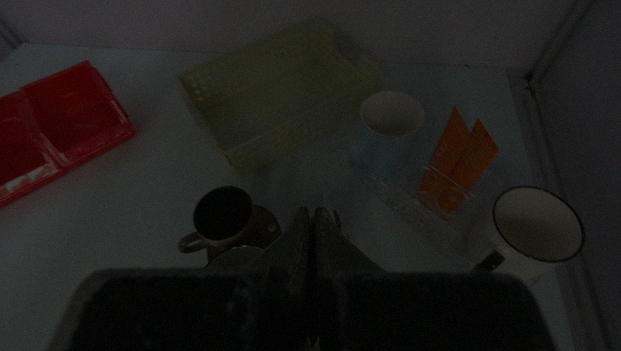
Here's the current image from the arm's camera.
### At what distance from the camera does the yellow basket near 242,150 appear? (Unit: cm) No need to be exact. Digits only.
44

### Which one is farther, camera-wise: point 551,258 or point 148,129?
point 148,129

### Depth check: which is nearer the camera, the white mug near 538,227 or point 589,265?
white mug near 538,227

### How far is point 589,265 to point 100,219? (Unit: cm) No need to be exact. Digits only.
72

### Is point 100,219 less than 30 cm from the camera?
No.

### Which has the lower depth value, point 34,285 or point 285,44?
point 34,285

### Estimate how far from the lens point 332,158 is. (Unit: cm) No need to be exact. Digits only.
51

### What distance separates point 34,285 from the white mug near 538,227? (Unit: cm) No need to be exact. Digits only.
65

